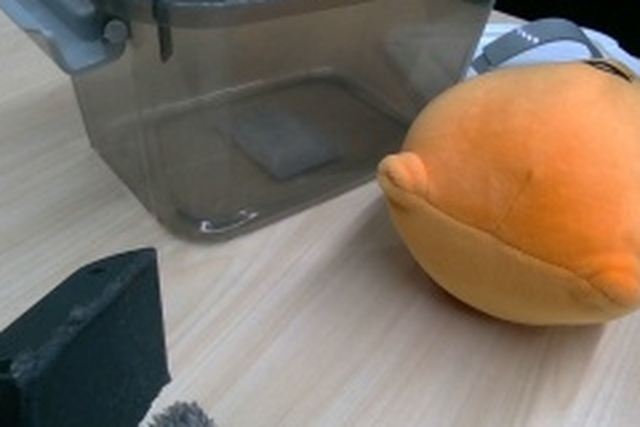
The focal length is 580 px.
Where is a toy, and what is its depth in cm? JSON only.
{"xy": [532, 180], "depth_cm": 21.7}
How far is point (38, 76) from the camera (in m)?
0.388
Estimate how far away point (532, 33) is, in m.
0.440
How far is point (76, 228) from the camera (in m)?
0.286
